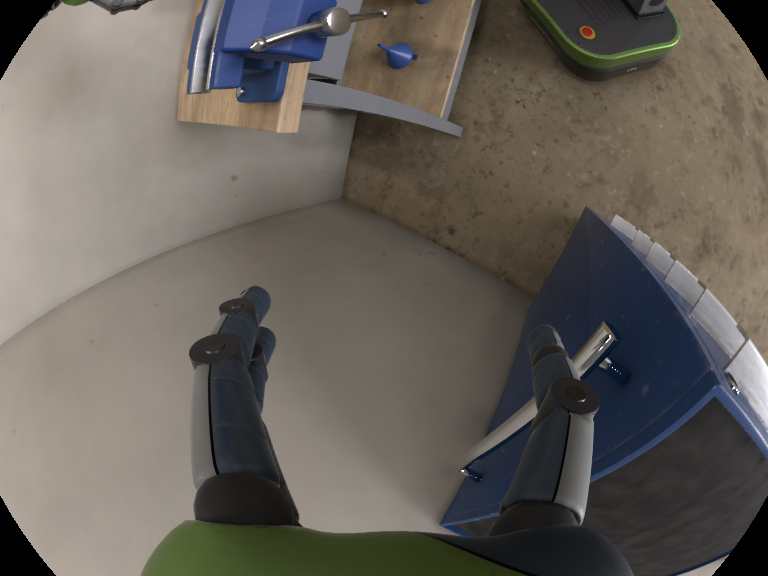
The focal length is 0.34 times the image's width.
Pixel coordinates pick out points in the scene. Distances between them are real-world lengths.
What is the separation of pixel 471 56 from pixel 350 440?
52.15 inches

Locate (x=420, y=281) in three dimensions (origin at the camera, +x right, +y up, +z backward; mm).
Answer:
(128, 23, -917)

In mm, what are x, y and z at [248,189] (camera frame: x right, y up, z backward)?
(-542, 394, -907)

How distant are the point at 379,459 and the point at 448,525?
18.4cm

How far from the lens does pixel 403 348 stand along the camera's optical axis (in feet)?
2.144

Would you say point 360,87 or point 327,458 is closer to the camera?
point 327,458

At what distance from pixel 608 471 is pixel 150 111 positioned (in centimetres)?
112.3

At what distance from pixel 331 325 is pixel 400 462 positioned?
0.374 m

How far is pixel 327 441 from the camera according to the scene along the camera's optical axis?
0.423 meters

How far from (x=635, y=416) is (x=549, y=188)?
0.948 meters

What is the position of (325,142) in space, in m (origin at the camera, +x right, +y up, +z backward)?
(-0.277, 0.689, -1.095)

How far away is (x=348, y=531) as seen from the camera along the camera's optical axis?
0.964ft

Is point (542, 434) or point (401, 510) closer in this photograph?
point (542, 434)

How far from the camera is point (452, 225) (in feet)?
3.675

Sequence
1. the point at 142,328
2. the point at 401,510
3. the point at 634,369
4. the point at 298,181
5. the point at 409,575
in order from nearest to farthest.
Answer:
the point at 409,575
the point at 634,369
the point at 401,510
the point at 142,328
the point at 298,181

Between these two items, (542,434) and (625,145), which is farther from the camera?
(625,145)

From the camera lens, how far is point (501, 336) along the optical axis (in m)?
0.773

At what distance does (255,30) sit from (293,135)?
3.121 feet

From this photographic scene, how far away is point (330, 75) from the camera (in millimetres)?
348

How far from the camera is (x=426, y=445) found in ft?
1.491

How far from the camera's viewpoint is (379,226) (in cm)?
121.4

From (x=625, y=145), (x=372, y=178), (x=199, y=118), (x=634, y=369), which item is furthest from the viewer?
(x=372, y=178)

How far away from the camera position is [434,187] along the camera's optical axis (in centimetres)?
109.3
